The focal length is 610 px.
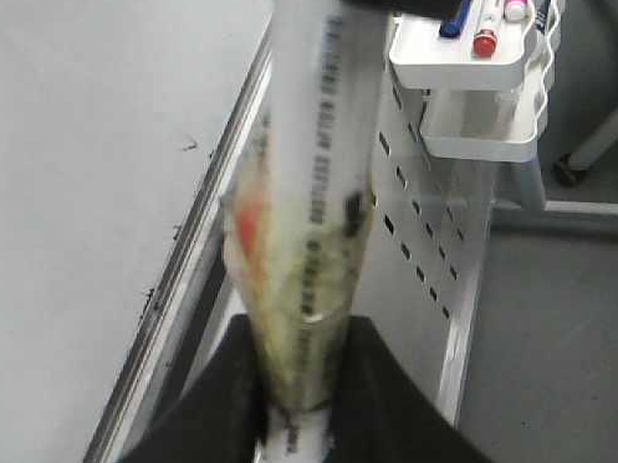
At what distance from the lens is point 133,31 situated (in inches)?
7.50

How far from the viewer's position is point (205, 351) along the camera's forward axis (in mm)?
243

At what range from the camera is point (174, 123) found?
212mm

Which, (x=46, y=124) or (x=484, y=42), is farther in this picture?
(x=484, y=42)

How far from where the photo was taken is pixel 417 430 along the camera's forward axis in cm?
7.9

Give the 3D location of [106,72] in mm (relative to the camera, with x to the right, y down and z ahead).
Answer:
(-61, -48, 182)

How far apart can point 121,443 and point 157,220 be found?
7.1 centimetres

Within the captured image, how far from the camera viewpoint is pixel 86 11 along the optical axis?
0.173m

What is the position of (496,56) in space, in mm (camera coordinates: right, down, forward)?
(122, -114, 394)

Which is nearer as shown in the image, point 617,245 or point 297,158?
point 297,158

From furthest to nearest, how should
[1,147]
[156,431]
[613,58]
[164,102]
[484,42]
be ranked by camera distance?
[613,58]
[484,42]
[164,102]
[1,147]
[156,431]

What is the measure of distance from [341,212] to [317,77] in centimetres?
2.0

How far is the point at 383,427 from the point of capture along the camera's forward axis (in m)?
0.079

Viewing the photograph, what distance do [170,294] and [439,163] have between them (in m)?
0.363

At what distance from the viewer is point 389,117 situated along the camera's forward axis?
16.55 inches

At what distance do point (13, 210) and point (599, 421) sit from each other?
0.925 metres

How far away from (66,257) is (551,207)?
980mm

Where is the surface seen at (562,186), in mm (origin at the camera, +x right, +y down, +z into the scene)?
(445, -79, 1084)

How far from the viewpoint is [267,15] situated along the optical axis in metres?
0.259

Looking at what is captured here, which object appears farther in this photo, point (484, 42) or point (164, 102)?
point (484, 42)

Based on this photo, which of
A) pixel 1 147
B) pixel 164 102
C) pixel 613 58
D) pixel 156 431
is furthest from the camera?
pixel 613 58

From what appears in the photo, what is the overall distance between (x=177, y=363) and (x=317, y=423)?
12.5cm

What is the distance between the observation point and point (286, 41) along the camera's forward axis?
71 mm
